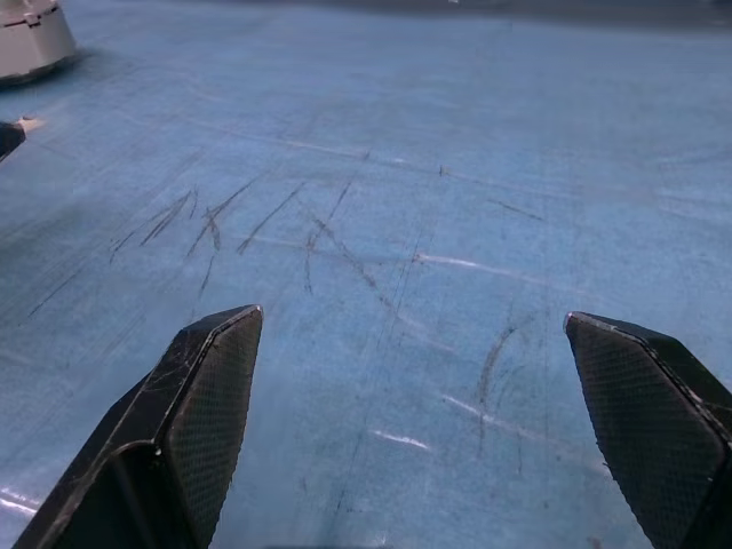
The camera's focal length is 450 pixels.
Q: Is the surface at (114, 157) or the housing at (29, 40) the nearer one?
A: The surface at (114, 157)
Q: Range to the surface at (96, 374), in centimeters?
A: Around 13 centimeters
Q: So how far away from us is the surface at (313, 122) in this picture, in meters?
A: Around 0.24 meters
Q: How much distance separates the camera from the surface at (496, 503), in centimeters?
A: Around 10 centimeters
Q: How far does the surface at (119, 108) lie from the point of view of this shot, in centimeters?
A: Around 26 centimeters
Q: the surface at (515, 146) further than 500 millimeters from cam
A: No
